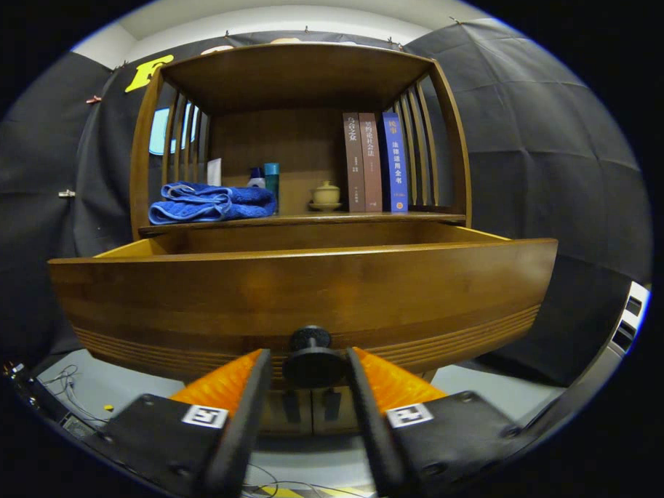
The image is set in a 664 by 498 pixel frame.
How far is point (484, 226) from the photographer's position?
80.7 cm

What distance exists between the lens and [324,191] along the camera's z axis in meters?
0.567

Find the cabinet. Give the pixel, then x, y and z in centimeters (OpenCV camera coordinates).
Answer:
(298, 77), at (-6.4, -45.4, 40.4)

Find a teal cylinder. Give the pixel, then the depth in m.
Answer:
(271, 177), 0.550 m

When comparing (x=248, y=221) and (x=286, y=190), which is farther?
(x=286, y=190)

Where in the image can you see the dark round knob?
(311, 356)

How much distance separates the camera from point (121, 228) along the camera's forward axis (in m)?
0.844

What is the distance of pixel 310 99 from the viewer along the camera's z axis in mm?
539

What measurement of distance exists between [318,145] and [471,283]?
616mm

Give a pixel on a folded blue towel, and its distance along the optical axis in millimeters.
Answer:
[211,203], 318 millimeters

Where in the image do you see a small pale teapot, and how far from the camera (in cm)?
(326, 195), 56.9 cm

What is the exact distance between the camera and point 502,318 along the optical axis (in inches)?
6.89

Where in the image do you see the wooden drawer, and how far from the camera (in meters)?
[305, 291], 0.142 meters

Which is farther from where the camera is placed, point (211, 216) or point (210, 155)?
point (210, 155)

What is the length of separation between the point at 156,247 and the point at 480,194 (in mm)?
1032

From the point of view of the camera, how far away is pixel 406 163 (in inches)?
19.87

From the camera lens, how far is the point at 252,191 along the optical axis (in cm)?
38.9

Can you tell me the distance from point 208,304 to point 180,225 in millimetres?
230

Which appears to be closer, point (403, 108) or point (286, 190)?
point (403, 108)

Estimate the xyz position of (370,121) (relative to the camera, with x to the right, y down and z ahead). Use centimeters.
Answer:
(9.6, -33.8, 47.1)

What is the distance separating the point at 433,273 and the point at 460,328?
68mm

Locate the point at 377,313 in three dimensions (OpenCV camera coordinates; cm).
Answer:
(3.1, 4.9, 15.2)

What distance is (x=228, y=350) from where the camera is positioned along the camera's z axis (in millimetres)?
143
